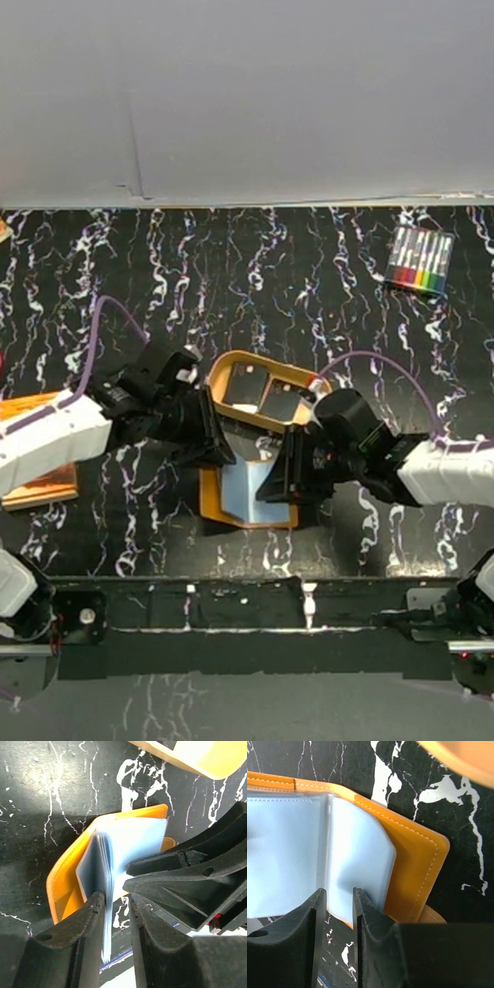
I want to know the distance between the gripper fingertips and the sleeves seen at (275, 855). Answer in metres. Just the number.

0.047

